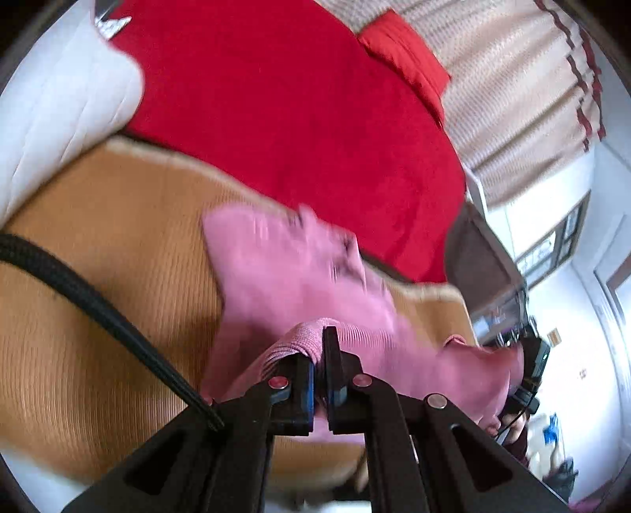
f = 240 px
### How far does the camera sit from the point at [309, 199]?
51.6 cm

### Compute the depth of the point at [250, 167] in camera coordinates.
43.9 cm

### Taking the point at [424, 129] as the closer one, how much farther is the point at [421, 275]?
23.3 cm

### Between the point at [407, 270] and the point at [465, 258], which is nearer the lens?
the point at [407, 270]

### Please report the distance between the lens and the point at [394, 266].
71.2 cm

